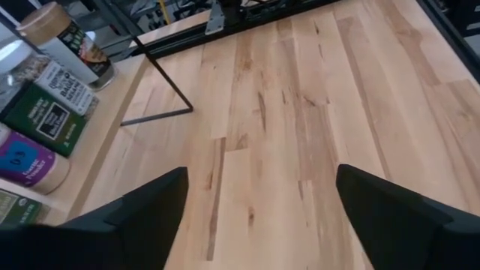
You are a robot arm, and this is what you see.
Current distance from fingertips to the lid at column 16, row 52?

32.3 cm

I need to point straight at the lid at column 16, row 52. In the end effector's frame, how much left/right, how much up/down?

26.0 cm left; 5.3 cm up

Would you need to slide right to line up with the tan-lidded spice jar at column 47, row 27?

no

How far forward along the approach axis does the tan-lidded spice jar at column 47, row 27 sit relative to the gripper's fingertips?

23.3 cm

